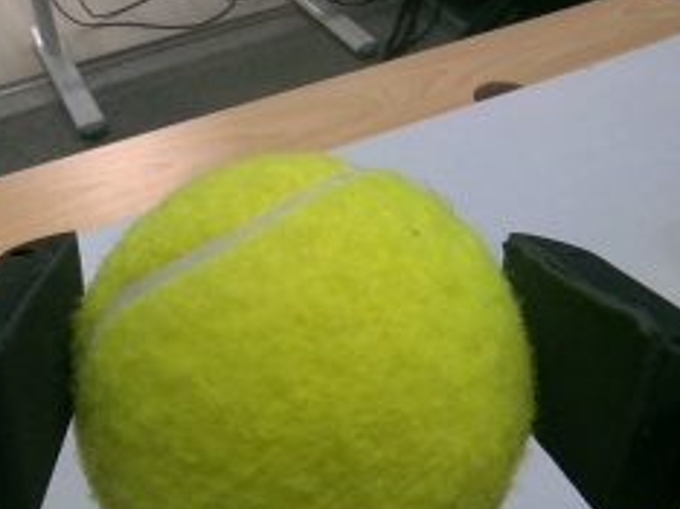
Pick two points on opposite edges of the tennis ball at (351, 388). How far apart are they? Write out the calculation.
True size ≈ 6.4 cm
Edges: (77, 388), (530, 388)
Size in pixels = 530 − 77 = 453 px
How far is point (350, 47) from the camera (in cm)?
178.0
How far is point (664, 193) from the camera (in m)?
0.384
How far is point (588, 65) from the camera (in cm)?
51.0
